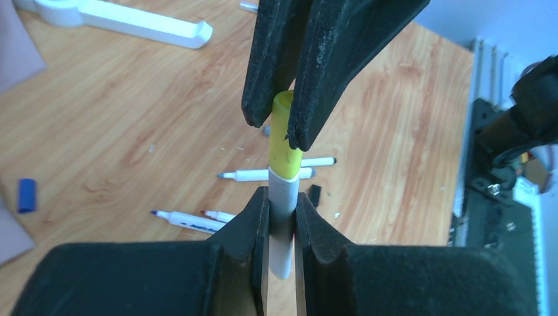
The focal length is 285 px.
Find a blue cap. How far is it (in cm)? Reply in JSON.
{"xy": [26, 194], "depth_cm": 25.0}
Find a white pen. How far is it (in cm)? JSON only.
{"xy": [282, 250], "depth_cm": 13.2}
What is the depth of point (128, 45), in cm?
36.9
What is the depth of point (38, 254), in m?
0.24
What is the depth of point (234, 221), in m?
0.10
